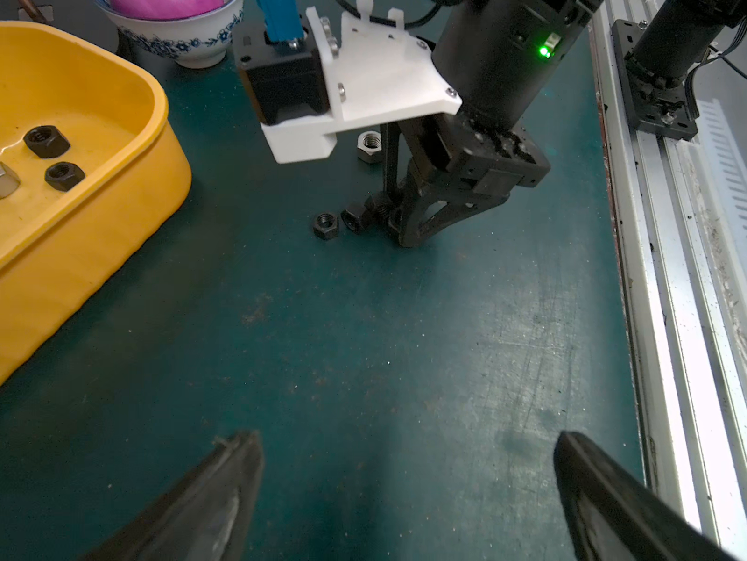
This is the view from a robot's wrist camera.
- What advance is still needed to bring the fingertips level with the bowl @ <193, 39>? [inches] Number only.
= 10
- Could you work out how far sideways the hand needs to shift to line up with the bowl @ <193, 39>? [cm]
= left: 18
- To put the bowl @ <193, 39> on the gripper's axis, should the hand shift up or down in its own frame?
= up
